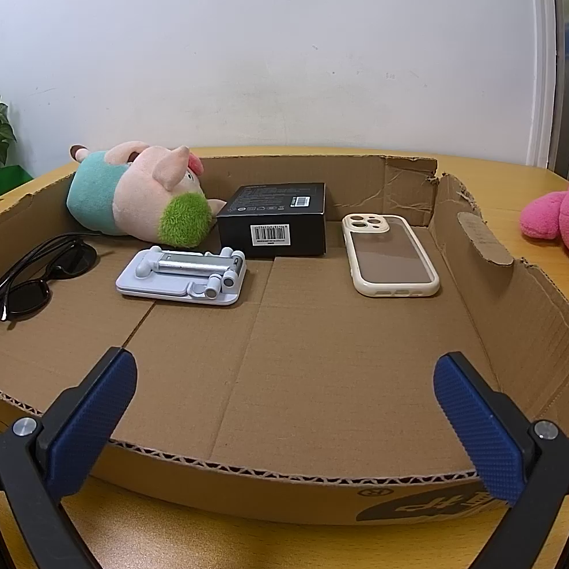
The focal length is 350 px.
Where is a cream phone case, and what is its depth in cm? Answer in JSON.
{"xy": [388, 254], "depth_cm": 32.2}
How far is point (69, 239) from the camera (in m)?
0.341
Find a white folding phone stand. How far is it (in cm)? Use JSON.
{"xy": [182, 277], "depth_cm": 28.4}
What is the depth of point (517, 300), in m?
0.183
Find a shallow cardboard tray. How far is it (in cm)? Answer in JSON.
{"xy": [552, 308], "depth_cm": 14.5}
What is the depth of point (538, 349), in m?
0.151
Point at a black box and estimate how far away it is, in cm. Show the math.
Pixel: (274, 219)
Edge pixels: (215, 222), (324, 219)
Span in the image = √((324 − 215)² + (222 − 219)²) = 109 px
Physical span ≈ 10.2 cm
Distance = focal length × physical span ÷ span in the image = 350 × 10.2 ÷ 109 = 32.8 cm
